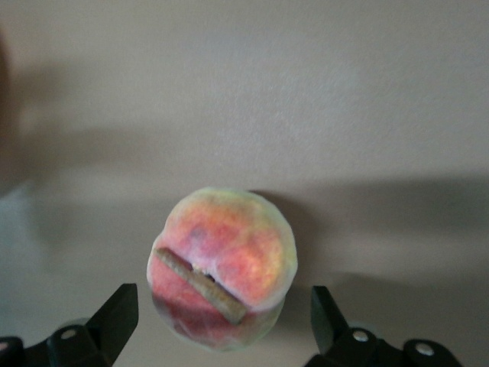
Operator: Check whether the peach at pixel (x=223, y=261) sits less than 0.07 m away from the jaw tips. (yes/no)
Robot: Yes.
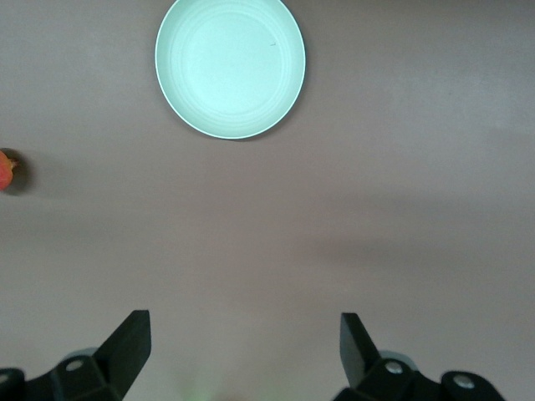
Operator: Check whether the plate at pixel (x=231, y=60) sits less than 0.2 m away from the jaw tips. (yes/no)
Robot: No.
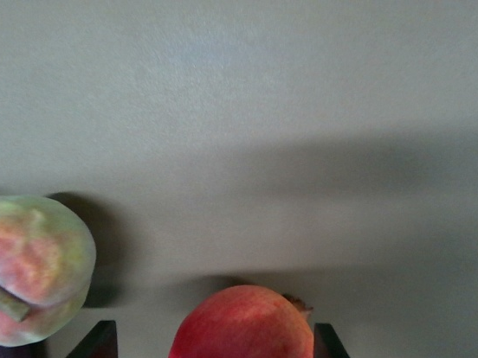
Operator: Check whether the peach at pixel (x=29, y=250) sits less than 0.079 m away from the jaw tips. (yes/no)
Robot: No.
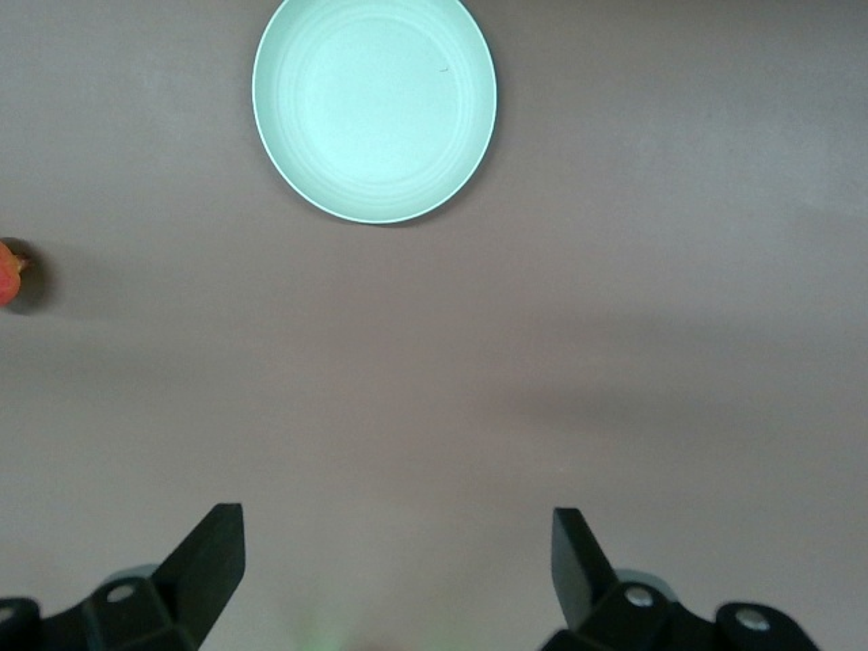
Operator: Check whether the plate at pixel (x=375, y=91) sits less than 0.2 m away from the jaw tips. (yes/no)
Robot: No.
